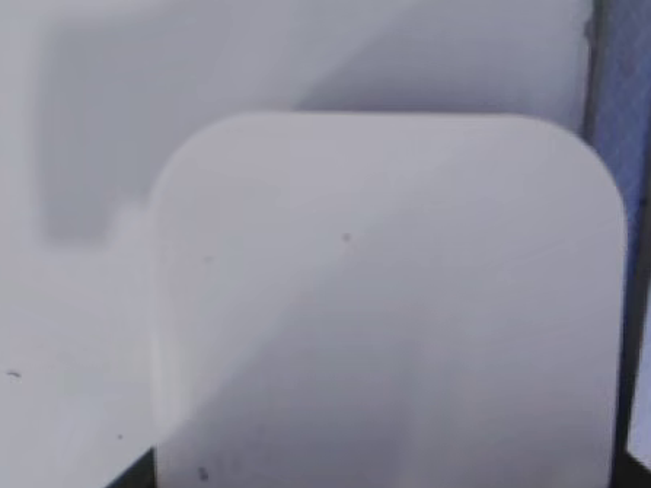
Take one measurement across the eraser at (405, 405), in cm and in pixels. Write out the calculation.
Physical size ≈ 6.2 cm
Edge pixels: (156, 405), (615, 405)
Apparent size = 615 - 156 = 459 px
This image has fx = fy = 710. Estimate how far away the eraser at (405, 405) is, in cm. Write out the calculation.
Depth = focal length × physical size / apparent size = 710 × 6.2 / 459 = 9.6 cm
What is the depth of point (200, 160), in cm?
9.2
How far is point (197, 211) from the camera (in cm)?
9.2
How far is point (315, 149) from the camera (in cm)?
9.3
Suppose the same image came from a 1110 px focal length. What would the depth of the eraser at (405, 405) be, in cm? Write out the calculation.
Depth = focal length × physical size / apparent size = 1110 × 6.2 / 459 = 15.0 cm
